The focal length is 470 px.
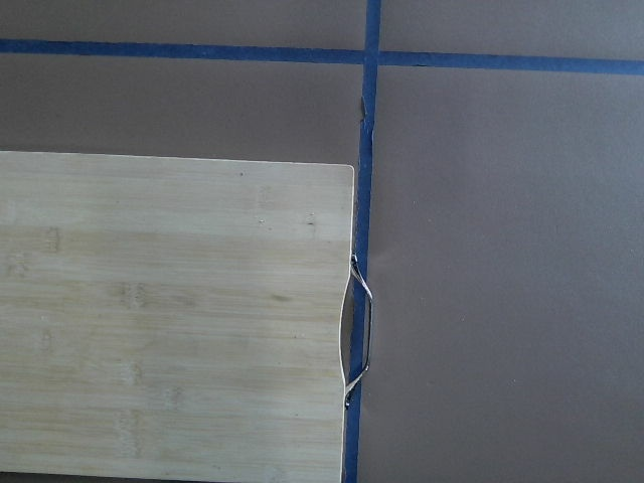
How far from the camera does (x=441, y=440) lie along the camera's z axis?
14.17 inches

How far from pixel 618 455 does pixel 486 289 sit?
16.7 centimetres

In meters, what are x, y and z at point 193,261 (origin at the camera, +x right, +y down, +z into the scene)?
(-0.095, 0.016, 0.342)

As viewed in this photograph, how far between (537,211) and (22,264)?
0.38 m

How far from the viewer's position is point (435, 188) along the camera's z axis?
349mm

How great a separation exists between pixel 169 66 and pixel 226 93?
0.05 metres

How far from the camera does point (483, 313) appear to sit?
354 mm

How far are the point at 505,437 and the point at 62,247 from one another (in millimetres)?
364

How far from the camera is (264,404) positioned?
349mm

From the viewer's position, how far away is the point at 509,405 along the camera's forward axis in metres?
0.36

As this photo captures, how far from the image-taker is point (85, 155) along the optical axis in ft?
1.11

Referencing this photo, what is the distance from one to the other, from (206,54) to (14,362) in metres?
0.27

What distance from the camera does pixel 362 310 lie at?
35.4 cm

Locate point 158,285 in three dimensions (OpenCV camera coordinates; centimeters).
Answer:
(-12.2, 3.3, 34.3)

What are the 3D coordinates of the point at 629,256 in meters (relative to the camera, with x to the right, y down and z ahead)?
(0.231, 0.012, 0.350)

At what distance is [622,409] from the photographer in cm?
35.7

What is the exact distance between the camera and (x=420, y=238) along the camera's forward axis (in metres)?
0.35

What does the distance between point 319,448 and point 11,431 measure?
0.768 ft
